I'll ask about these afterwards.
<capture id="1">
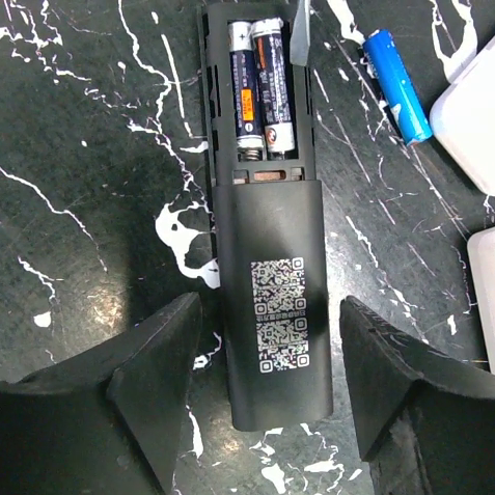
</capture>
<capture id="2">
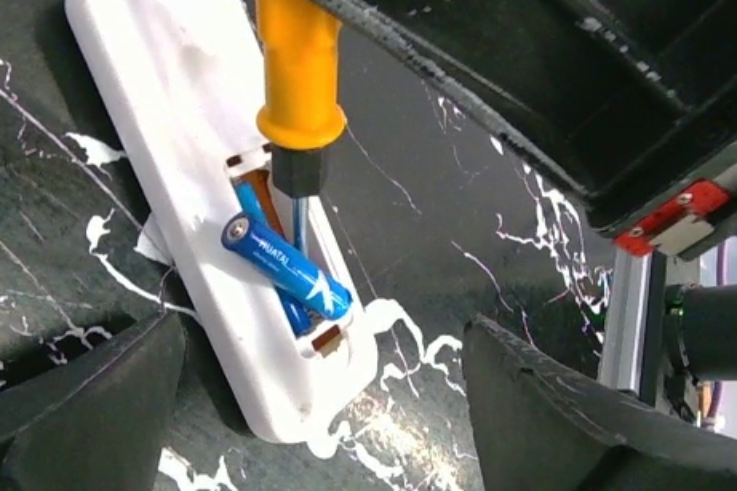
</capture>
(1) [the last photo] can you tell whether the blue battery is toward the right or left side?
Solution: left
